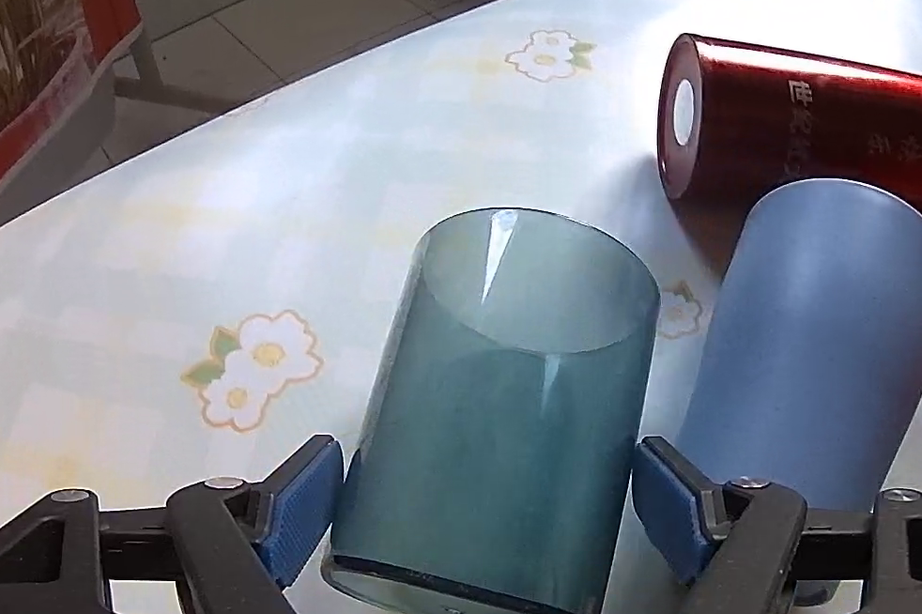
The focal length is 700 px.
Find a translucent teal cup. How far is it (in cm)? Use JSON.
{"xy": [499, 411], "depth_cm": 12.6}
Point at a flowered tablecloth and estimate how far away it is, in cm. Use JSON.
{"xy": [123, 261], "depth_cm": 23.3}
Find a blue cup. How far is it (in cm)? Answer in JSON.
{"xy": [808, 355], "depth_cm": 15.2}
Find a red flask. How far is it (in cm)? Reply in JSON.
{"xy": [865, 130], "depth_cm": 22.1}
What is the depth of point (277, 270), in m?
0.234
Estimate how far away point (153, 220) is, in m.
0.246
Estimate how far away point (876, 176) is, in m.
0.226
